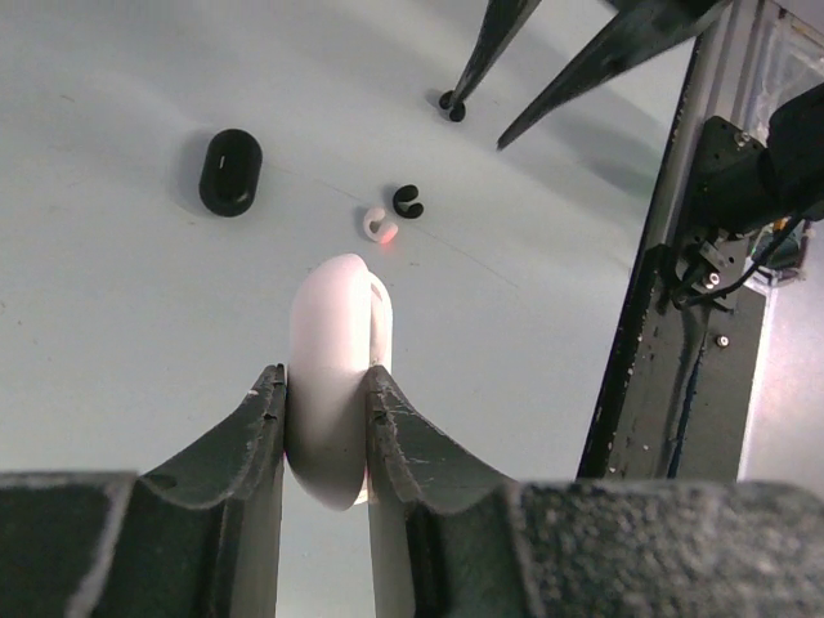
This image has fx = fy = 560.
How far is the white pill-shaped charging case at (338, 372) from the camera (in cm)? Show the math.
True span ≈ 6.3 cm
Edges: (333, 507), (344, 255)
Span in pixels = √((344 − 333)² + (507 − 255)²) = 252 px
Depth = focal length × true span ÷ span in pixels = 560 × 6.3 ÷ 252 = 14.0 cm
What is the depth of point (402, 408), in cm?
11.3
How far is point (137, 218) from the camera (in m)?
0.386
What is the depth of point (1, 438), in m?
0.332
